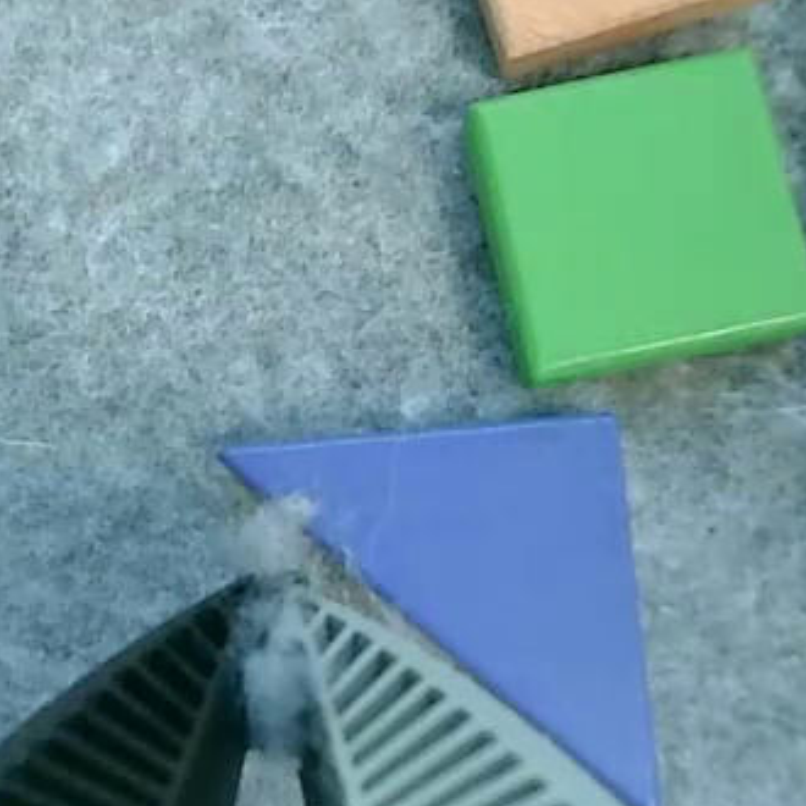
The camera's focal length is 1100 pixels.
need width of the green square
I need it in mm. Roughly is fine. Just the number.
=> 35
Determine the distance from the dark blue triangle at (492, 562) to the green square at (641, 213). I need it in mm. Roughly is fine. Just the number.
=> 45
